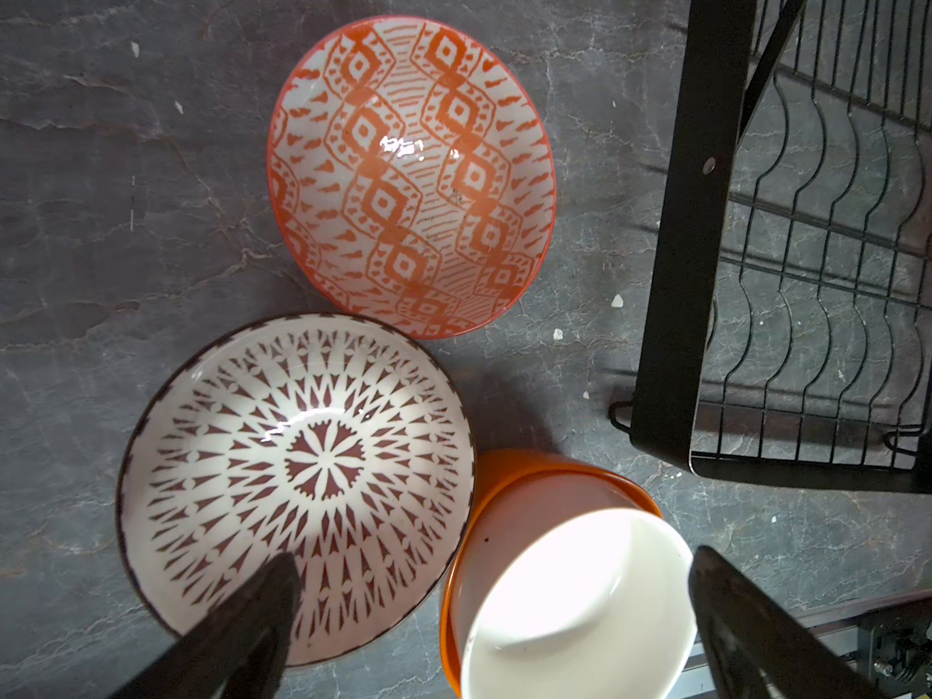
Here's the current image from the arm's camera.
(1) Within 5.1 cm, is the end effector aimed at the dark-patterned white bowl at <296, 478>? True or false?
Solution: False
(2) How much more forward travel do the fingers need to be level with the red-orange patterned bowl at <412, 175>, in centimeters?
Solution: 15.7 cm
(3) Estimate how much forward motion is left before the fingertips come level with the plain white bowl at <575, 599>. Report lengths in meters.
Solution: 0.059 m
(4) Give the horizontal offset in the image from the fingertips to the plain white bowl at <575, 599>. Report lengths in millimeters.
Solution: Right by 41 mm
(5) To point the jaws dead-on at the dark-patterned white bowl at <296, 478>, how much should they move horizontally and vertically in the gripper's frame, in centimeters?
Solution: Left by 8.6 cm, down by 3.9 cm
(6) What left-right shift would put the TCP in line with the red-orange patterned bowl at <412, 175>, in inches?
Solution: Left by 1.6 in
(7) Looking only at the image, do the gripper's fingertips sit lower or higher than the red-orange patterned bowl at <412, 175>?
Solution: Lower
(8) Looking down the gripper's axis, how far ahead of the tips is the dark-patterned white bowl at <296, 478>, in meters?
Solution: 0.072 m
